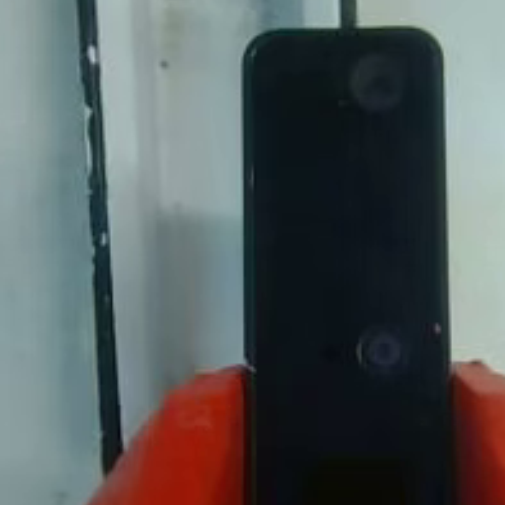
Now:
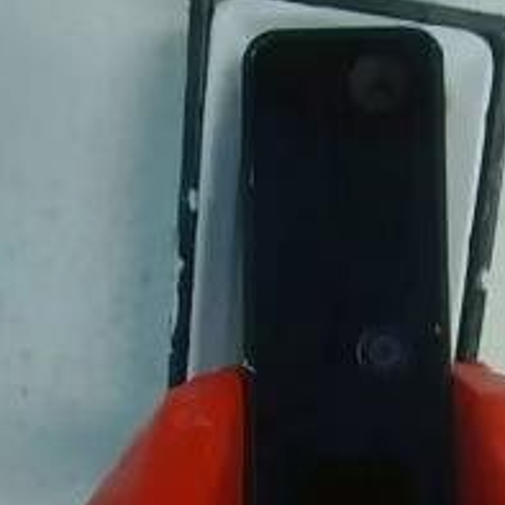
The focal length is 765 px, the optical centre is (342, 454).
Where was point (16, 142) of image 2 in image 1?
out of view
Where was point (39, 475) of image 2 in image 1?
out of view
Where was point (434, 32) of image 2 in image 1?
out of view
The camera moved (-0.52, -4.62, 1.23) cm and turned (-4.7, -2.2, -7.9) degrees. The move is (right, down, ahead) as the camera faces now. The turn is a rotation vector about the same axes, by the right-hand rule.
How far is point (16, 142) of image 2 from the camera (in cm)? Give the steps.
Same point in image 1: out of view, so can't triangulate
Estimated depth: about 13.0 cm
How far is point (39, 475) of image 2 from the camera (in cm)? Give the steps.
Same point in image 1: out of view, so can't triangulate
Estimated depth: about 14.2 cm
